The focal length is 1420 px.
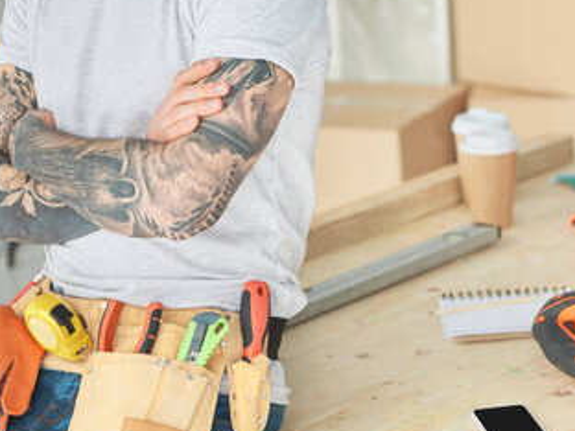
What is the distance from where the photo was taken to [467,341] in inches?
79.8

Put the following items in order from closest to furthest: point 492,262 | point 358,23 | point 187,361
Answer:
point 187,361 → point 492,262 → point 358,23

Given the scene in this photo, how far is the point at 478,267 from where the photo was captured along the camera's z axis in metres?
2.32

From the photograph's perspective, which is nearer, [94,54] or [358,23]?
[94,54]

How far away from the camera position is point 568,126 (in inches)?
150

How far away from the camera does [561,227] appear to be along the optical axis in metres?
2.49

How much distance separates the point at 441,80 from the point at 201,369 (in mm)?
2779

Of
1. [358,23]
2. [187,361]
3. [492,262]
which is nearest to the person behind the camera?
[187,361]

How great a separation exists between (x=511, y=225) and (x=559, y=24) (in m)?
1.40

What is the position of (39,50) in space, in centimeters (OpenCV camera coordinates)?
(-34, -23, 197)

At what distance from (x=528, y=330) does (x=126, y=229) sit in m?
0.62

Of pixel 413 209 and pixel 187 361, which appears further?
pixel 413 209

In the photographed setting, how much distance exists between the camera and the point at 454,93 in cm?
409

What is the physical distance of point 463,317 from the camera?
2093 millimetres

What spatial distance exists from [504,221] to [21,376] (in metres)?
1.00

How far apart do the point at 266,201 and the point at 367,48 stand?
2.80 m

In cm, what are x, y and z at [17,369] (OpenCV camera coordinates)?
(-35, 20, 184)

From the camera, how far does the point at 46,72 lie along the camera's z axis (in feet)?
6.42

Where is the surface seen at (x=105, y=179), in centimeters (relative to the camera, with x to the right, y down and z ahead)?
(-23, -4, 177)

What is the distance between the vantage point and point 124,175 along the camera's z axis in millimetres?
1758

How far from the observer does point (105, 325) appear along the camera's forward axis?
1820mm

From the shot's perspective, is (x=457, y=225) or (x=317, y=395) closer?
(x=317, y=395)

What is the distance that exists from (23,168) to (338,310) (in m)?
0.56
